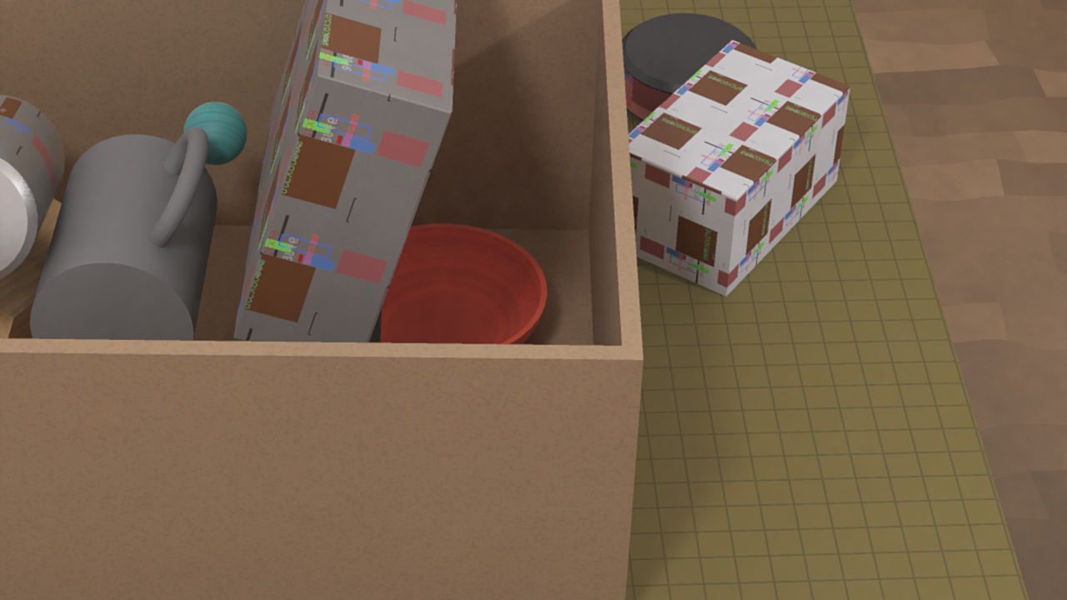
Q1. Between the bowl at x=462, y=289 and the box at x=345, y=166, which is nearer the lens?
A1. the box

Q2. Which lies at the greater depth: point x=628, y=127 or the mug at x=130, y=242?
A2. point x=628, y=127

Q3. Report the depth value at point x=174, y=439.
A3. 984 mm

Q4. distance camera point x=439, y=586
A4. 1048 mm

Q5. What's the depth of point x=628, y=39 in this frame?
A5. 1373 mm

